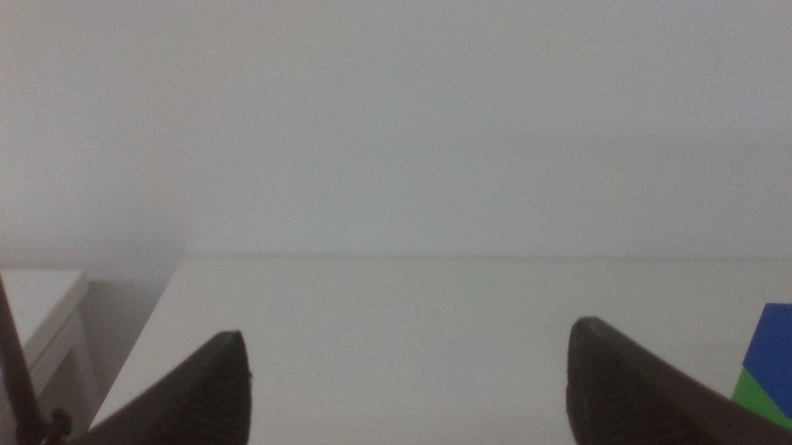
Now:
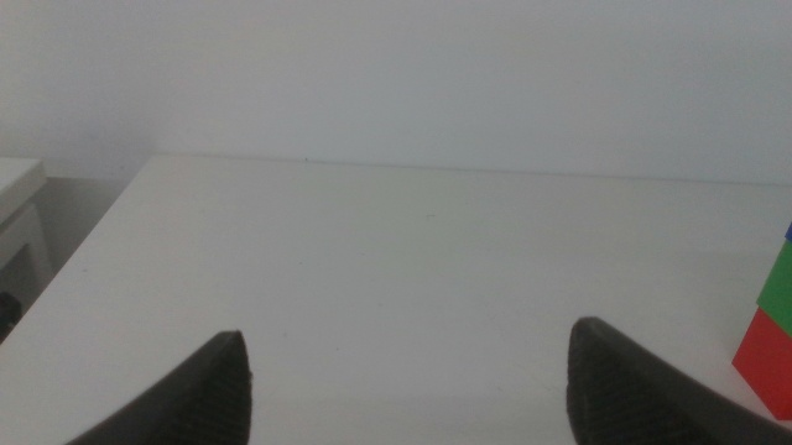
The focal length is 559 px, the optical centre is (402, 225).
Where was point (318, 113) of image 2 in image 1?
[333, 214]
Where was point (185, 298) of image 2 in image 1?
hidden
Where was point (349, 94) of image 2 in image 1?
[361, 197]
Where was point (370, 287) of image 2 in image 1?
[386, 397]
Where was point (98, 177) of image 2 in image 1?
[135, 279]
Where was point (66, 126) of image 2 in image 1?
[105, 237]
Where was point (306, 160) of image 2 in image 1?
[324, 255]
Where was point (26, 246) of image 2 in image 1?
[71, 351]
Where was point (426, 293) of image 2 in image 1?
[438, 401]
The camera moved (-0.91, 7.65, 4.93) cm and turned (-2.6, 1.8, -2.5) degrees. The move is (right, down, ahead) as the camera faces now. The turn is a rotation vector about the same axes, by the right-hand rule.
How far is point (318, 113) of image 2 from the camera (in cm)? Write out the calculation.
Match in image 1: (333, 214)
Lens distortion: small
Without the rotation = (333, 214) rotated by (2.6, -1.8, 2.5) degrees = (316, 185)
Shift in y = 185 - 113 = 72 px
Pixels from centre = 185 - 225 = -40 px
Depth = (focal length * move down - pixels from centre * move ahead) / shift = (559 * 7.65 - (-40) * 4.93) / 72 = (4276.35 - (-197.2)) / 72 = 4473.55 / 72 = 62.1 cm
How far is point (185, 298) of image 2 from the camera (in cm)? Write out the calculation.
Match in image 1: hidden, so can't triangulate
Estimated depth ~ 41.3 cm
